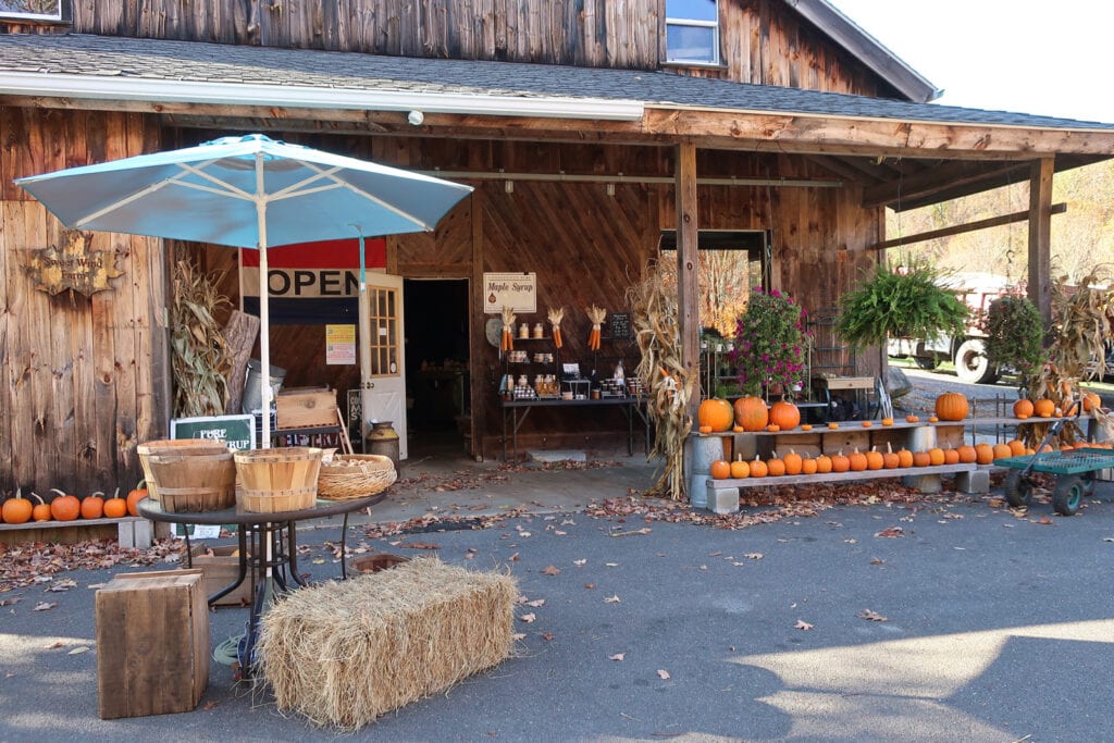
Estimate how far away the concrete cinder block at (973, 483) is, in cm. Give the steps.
Edge pixels: (955, 481), (990, 481)
True span ~ 32.5 cm
Span in pixels = 990 - 955 = 35 px
Focal length ~ 790 px
Distance = focal length * true span / span in pixels = 790 * 32.5 / 35 = 733.6 cm
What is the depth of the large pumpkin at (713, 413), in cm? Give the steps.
Edge pixels: (697, 415), (733, 415)
True span ~ 32.2 cm
Span in pixels = 733 - 697 = 36 px
Distance = focal length * true span / span in pixels = 790 * 32.2 / 36 = 706.6 cm
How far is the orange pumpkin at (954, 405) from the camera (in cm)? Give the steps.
Edge pixels: (934, 406), (969, 406)
True span ~ 33.8 cm
Span in pixels = 969 - 934 = 35 px
Distance = focal length * true span / span in pixels = 790 * 33.8 / 35 = 762.9 cm
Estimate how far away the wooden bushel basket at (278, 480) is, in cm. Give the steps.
Edge pixels: (235, 480), (318, 480)
True span ~ 34.9 cm
Span in pixels = 318 - 235 = 83 px
Distance = focal length * true span / span in pixels = 790 * 34.9 / 83 = 332.2 cm
